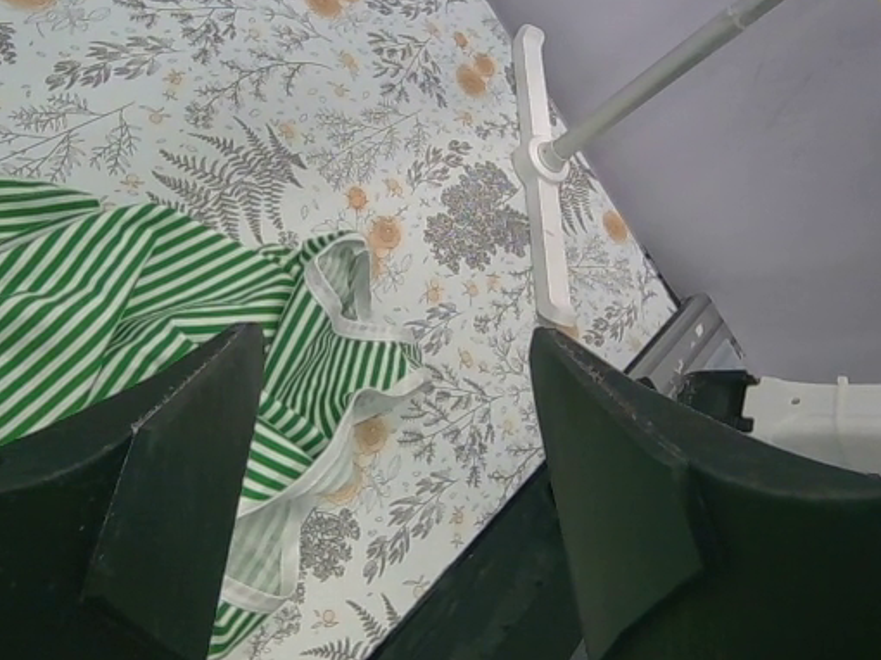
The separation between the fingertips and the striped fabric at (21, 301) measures 28 centimeters.
